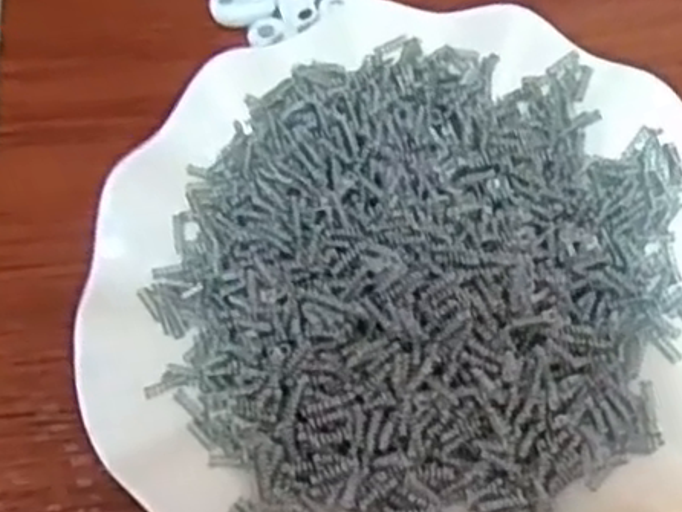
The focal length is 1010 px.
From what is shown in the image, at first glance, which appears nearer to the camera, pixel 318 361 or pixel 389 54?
pixel 318 361

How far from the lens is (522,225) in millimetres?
292

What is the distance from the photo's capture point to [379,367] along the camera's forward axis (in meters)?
0.28

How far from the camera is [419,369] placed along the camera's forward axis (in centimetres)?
27.9

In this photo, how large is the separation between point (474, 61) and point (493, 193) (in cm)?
4.7

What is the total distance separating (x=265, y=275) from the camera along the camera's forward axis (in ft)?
0.95

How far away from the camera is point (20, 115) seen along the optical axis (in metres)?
0.35

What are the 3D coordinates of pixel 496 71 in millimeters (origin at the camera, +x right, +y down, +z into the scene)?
(49, -58, 316)

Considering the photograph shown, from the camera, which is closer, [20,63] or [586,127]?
[586,127]

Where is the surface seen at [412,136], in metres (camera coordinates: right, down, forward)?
(0.021, -0.036, 0.303)

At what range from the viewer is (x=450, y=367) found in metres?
0.28

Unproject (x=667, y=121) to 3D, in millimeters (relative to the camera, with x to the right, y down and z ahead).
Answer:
(98, -41, 299)

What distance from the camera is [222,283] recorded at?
29.4 centimetres

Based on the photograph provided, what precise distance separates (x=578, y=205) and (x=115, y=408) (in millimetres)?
145

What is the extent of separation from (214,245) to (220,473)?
68mm

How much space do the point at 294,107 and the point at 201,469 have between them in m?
0.11

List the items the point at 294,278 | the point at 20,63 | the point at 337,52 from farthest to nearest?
the point at 20,63
the point at 337,52
the point at 294,278

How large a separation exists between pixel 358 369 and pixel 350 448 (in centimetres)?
2.2

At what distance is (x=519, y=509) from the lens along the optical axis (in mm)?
259

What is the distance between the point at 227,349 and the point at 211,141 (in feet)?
0.22

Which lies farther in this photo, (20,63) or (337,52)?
(20,63)

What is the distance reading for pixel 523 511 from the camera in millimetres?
258

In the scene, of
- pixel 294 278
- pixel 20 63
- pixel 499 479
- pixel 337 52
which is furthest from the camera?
pixel 20 63
